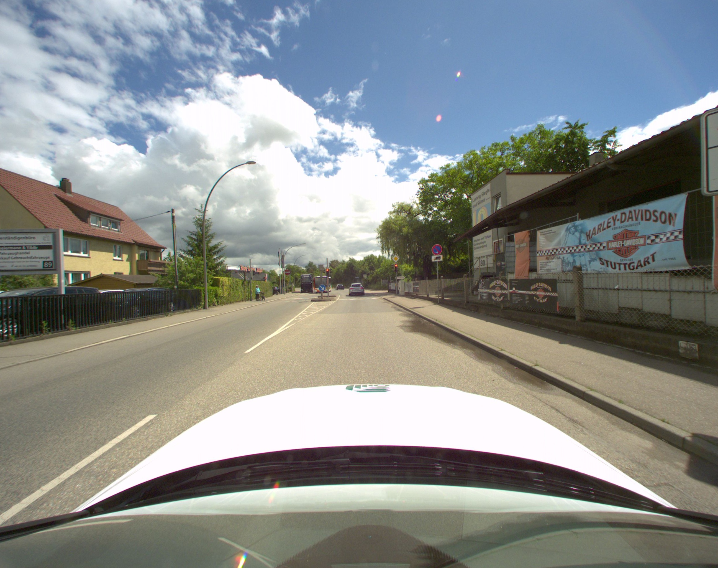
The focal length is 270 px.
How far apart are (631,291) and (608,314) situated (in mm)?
771

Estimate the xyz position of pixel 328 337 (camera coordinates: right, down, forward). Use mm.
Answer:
(-984, 1524, 7497)

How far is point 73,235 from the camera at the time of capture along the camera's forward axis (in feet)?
73.8

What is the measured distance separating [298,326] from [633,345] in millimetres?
8666

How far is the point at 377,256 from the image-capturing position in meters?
70.8

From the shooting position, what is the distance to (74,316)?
31.3 feet

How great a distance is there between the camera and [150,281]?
806 inches

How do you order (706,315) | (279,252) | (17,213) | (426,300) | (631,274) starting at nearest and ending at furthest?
(706,315) < (631,274) < (426,300) < (17,213) < (279,252)

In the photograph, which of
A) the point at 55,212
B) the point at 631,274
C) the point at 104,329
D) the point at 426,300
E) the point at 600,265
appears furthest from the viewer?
the point at 55,212

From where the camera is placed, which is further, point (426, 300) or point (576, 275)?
point (426, 300)

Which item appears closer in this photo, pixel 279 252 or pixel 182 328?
pixel 182 328

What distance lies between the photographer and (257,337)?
7719 millimetres

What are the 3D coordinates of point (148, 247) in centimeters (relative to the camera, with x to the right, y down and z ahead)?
(-2418, -386, 3017)

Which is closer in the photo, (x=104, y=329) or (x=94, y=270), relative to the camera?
(x=104, y=329)

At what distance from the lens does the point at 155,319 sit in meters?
13.2

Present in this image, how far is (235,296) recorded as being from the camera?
23.6 m

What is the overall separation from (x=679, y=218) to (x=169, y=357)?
10.6 metres

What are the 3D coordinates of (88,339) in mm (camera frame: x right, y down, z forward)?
(-8745, 1788, 8521)

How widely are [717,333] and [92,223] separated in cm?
3827

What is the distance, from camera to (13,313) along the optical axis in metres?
7.90

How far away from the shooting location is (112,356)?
6.29 m

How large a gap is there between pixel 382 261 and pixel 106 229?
4476 centimetres

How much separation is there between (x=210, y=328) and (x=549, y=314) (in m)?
11.6
